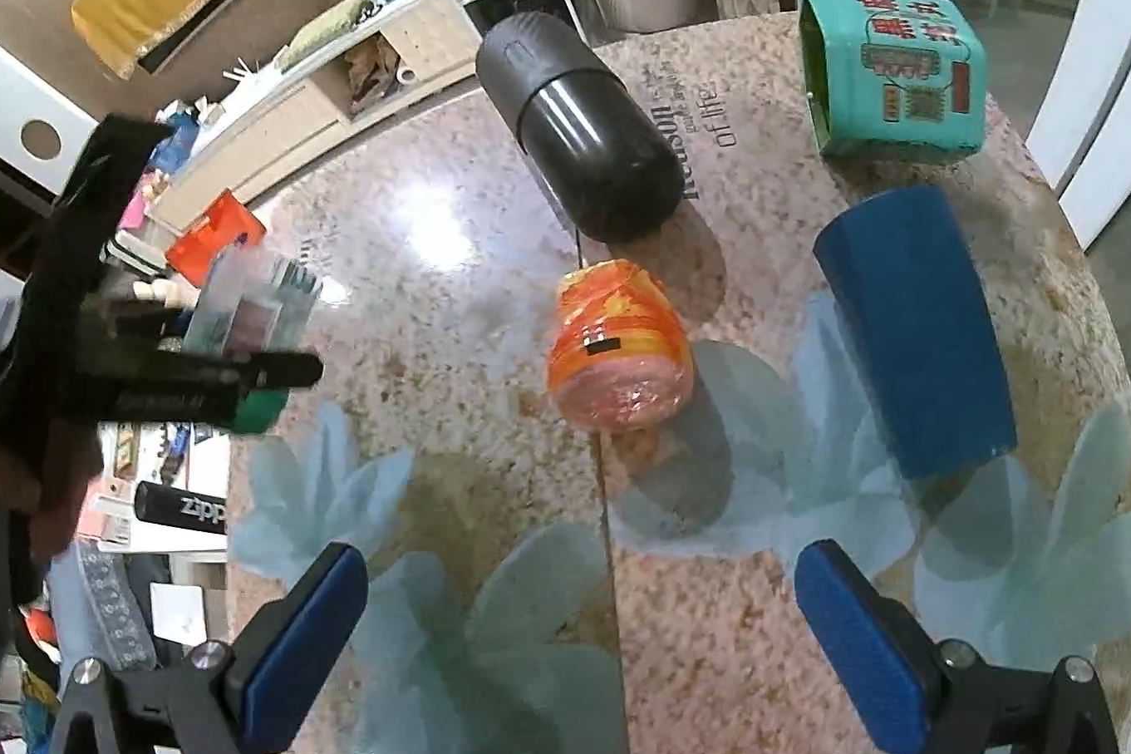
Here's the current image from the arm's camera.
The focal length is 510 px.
Operator: In the image, to move the orange jar to the tin at column 892, row 75, is the direction down or up?
Robot: up
Operator: Does the orange jar exceed the width that fits between gripper fingers opened to 0.03 metres?
Robot: yep
Operator: If we moved the tumbler instead of the camera, which way sideways would it need to go to be horizontally centred in the photo?
Robot: left
